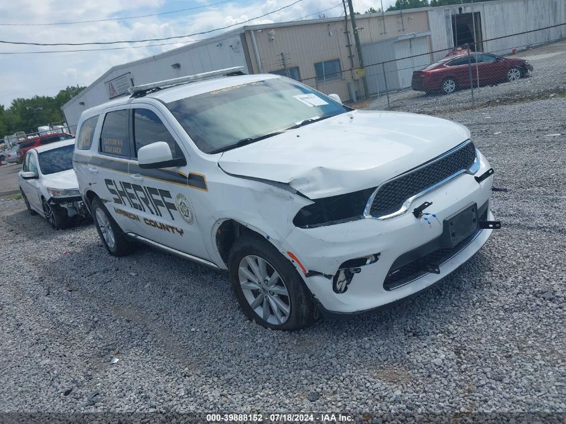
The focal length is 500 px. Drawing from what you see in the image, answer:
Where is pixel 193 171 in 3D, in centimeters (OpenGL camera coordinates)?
(-73, 33, -407)

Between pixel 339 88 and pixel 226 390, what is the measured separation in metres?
25.8

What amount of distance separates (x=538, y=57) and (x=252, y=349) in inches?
1170

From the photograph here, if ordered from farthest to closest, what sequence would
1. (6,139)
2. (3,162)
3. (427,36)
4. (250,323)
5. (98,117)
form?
(6,139) → (3,162) → (427,36) → (98,117) → (250,323)

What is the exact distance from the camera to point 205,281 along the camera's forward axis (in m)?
5.20

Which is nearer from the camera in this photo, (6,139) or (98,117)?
(98,117)

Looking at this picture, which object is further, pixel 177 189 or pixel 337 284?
pixel 177 189

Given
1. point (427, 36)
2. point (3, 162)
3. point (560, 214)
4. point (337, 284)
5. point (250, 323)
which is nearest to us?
point (337, 284)

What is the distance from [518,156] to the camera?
7.64 meters

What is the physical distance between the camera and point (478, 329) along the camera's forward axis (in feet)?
11.0

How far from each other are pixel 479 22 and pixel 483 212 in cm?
3636

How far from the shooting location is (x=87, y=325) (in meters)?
4.74

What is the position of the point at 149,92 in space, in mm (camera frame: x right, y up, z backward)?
(-1452, 1306, -5441)

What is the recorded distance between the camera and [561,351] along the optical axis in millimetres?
2953

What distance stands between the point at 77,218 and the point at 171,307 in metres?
5.31

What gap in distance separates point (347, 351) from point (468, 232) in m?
1.25

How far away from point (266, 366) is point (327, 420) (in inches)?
29.3

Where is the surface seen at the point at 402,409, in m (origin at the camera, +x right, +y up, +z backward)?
(0.67, -1.10, -2.77)

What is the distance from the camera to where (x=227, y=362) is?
3.60 m

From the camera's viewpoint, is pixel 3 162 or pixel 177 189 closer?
pixel 177 189

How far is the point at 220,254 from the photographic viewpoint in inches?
164

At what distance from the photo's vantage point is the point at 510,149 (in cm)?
816

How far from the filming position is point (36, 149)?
10359 mm
